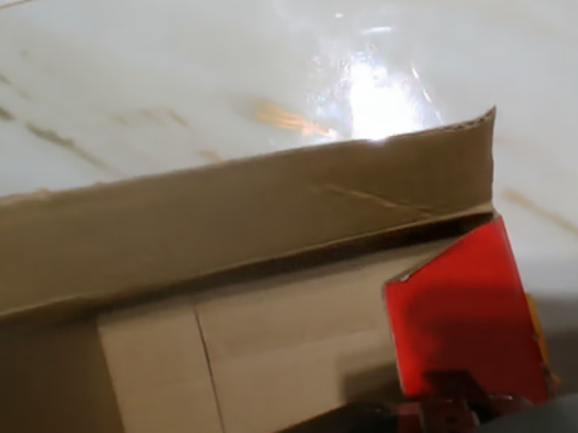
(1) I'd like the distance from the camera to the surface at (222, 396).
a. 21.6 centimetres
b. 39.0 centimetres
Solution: b. 39.0 centimetres
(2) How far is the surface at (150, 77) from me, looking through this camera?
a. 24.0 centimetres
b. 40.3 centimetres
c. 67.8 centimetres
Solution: b. 40.3 centimetres
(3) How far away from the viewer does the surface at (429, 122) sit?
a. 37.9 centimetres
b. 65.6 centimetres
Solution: a. 37.9 centimetres
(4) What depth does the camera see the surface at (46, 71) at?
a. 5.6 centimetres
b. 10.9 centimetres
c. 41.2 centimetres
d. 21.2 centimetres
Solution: c. 41.2 centimetres
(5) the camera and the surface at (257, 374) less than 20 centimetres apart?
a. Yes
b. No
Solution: b. No
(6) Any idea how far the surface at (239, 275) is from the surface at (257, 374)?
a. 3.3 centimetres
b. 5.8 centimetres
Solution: b. 5.8 centimetres
